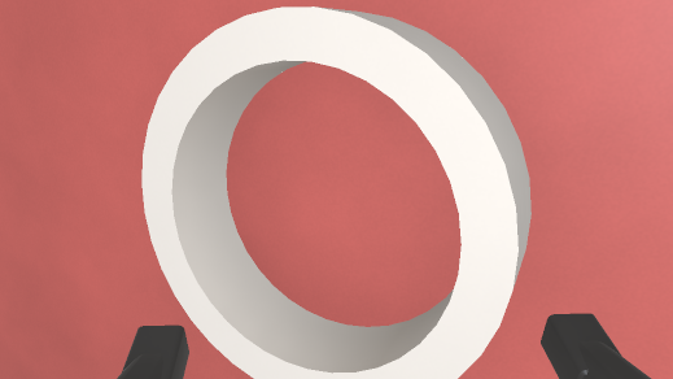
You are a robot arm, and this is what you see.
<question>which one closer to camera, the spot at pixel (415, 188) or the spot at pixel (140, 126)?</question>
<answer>The spot at pixel (415, 188).</answer>
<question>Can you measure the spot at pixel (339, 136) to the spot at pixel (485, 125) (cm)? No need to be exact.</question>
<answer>5 centimetres.</answer>
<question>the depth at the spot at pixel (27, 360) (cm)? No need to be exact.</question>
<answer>23 centimetres.</answer>
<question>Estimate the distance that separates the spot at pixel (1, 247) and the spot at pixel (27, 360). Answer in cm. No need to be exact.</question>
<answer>6 centimetres.</answer>
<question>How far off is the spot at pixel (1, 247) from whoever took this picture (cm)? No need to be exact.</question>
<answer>22 centimetres.</answer>
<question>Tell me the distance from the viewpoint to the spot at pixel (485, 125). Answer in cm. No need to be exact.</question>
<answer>10 centimetres.</answer>
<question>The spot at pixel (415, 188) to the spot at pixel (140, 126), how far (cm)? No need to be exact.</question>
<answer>9 centimetres.</answer>
